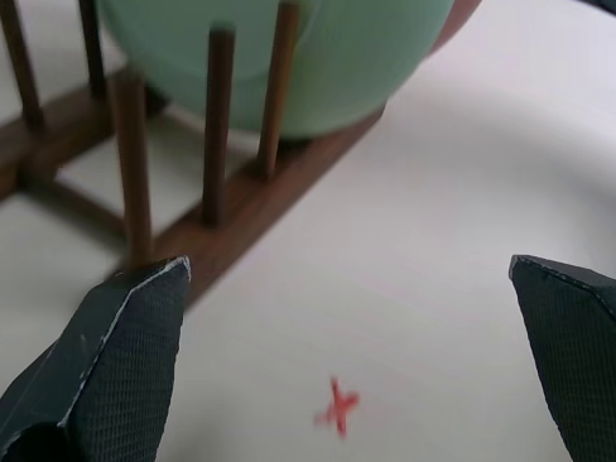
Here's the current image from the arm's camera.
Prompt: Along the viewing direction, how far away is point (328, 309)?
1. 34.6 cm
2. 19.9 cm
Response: 2. 19.9 cm

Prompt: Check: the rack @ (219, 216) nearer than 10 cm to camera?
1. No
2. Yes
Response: 1. No

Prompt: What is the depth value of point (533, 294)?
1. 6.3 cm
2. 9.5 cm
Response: 2. 9.5 cm

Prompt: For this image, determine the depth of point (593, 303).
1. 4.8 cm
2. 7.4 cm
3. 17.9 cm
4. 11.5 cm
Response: 2. 7.4 cm

